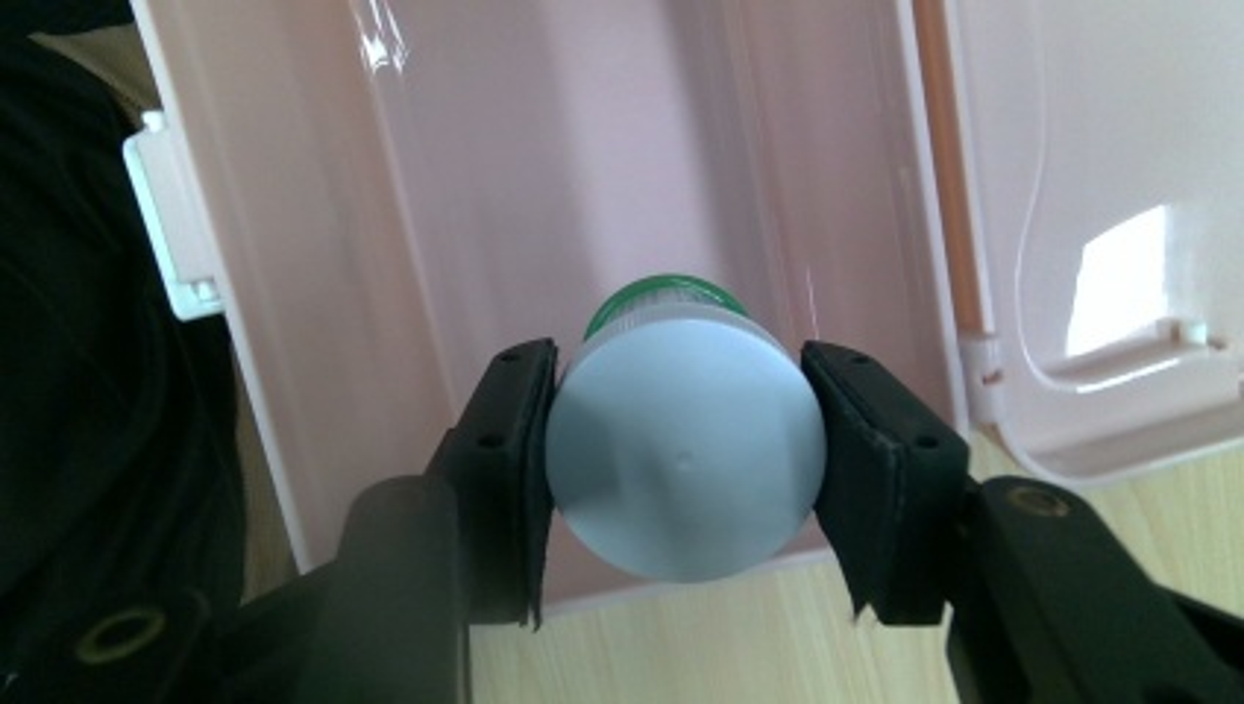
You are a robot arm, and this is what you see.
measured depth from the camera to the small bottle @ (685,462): 8.8 cm
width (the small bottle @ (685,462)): 3.9 cm
